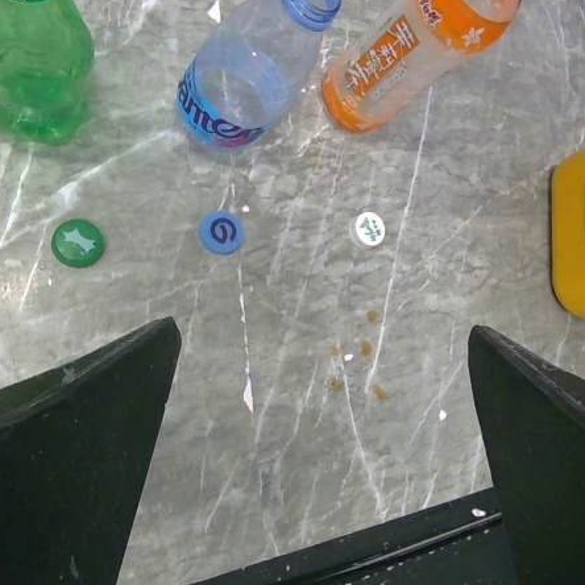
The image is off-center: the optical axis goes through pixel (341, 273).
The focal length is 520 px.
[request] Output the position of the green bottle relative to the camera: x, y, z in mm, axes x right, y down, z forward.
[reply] (-146, -105, 234)
